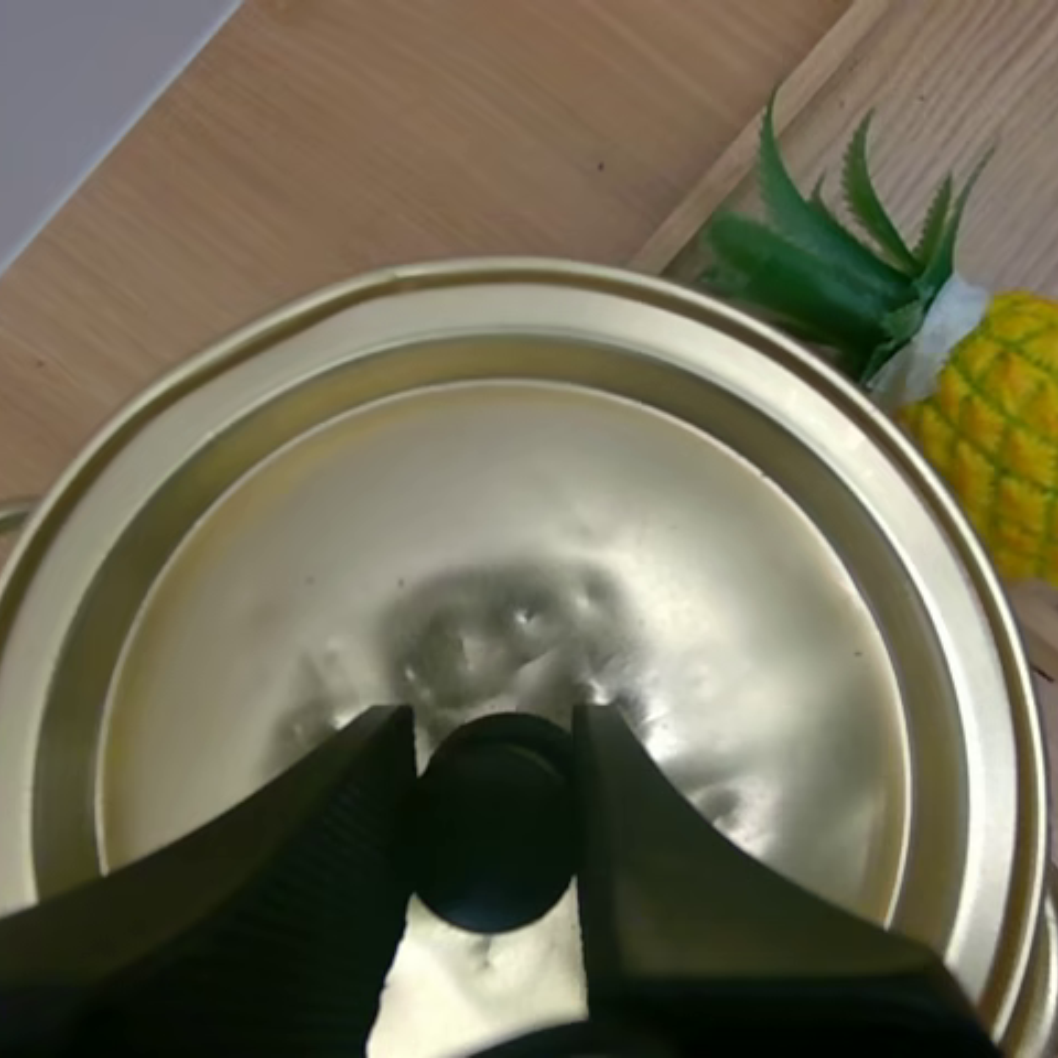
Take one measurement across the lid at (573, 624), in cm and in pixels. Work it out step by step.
Physical span ≈ 15.8 cm
Endpoints: (11, 565), (1026, 672)
Apparent span = √((1026 - 11)² + (672 - 565)²) = 1021 px
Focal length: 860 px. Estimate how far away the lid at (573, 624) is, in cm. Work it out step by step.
Distance = focal length × physical span / apparent span = 860 × 15.8 / 1021 = 13.3 cm
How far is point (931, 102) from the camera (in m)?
0.240
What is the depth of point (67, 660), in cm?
13.4
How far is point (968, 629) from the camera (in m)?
0.134
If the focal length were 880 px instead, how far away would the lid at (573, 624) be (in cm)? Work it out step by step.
Distance = focal length × physical span / apparent span = 880 × 15.8 / 1021 = 13.6 cm
